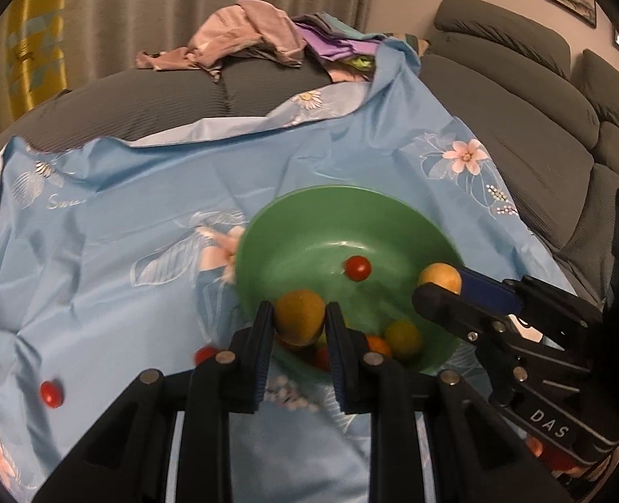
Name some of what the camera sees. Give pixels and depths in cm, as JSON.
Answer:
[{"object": "blue flowered cloth", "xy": [115, 245], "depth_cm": 26.3}, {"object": "dull yellow fruit", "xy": [300, 316], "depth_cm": 10.7}, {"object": "green bowl", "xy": [343, 211], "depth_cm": 28.2}]

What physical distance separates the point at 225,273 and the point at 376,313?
0.512ft

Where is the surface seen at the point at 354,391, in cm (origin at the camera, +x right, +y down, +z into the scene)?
(1.4, 4.2, 6.7)

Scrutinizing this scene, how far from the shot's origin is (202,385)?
6.2 centimetres

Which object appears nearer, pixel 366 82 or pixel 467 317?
pixel 467 317

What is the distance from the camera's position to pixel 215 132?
0.433 m

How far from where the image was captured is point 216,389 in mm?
62

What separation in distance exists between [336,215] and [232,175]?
0.208 meters

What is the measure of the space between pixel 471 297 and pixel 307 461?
0.529 ft

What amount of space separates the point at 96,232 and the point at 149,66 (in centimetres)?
37.3

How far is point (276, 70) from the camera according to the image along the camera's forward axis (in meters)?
0.466

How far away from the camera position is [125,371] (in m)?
0.173

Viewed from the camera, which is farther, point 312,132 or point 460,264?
point 312,132

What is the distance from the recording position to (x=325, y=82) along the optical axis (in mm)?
535

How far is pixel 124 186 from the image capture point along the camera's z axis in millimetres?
360

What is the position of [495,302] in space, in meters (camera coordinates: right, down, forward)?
(0.108, 0.030, 0.115)

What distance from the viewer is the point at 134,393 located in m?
0.053

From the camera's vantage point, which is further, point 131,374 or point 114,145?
point 114,145
